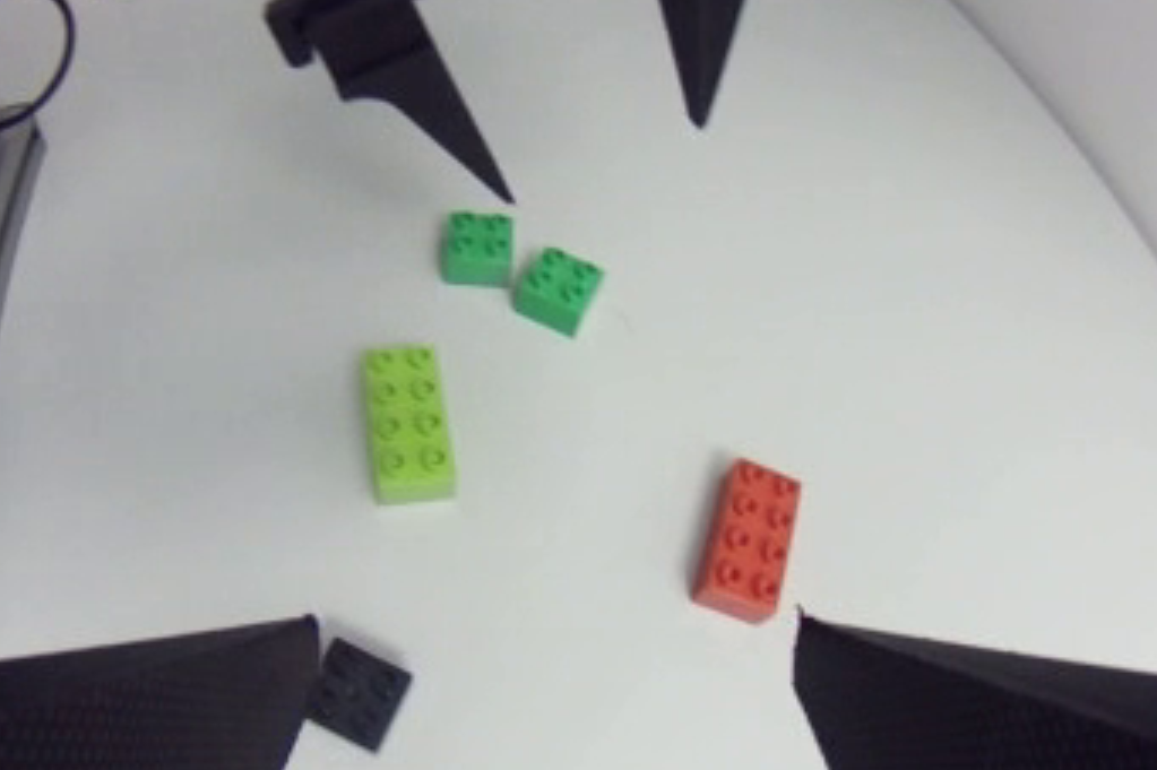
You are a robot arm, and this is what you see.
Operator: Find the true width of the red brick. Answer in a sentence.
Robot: The width across the red brick works out to 0.037 meters.
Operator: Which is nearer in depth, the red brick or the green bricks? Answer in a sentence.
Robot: Between the red brick and the green bricks, the lens is nearest to the red brick.
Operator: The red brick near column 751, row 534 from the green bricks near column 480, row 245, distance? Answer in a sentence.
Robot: The red brick and the green bricks are 0.182 meters apart.
